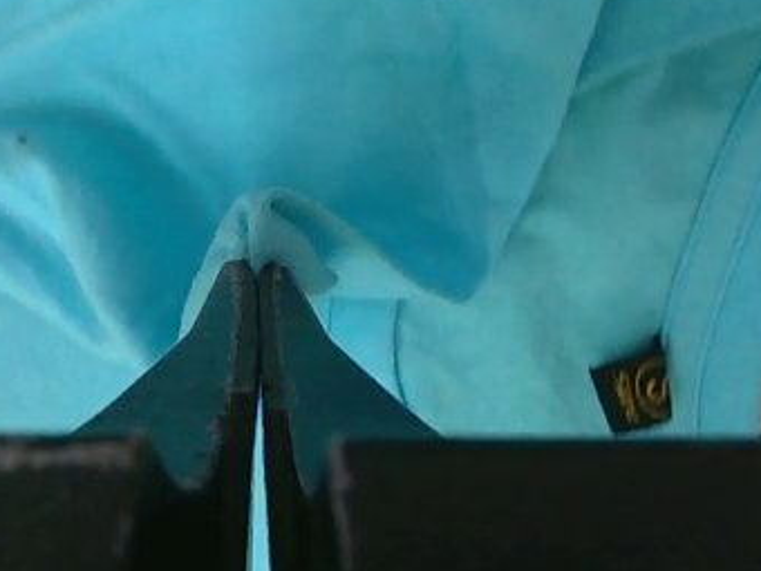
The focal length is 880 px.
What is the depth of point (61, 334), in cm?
24.6
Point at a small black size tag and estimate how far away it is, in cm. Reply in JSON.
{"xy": [634, 392], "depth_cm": 18.8}
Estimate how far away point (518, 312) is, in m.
0.199
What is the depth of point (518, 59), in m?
0.169
